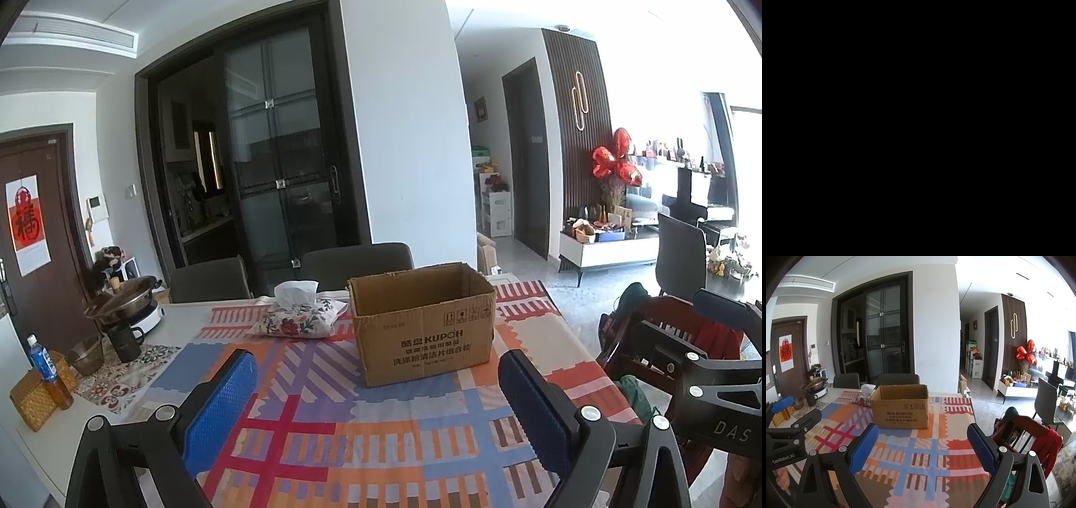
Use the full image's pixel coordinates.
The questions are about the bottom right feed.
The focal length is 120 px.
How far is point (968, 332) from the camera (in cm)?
449.0
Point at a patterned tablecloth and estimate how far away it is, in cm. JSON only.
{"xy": [921, 452], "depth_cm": 38.1}
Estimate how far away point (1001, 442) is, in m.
0.478
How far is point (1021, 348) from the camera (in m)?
1.699
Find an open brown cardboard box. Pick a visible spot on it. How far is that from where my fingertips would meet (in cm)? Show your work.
Where the fingertips would meet: at (923, 422), depth ≈ 12.9 cm
Open brown cardboard box: at (901, 406), depth ≈ 44.5 cm
Ahead = object depth − fingertip depth = 44.5 − 12.9 = 31.6 cm
Right of the fingertips ≈ -8.4 cm
Down from the fingertips ≈ 2.7 cm
Straight-line distance = √(ahead² + right² + down²) = √(31.6² + (-8.4)² + 2.7²) = 32.8 cm
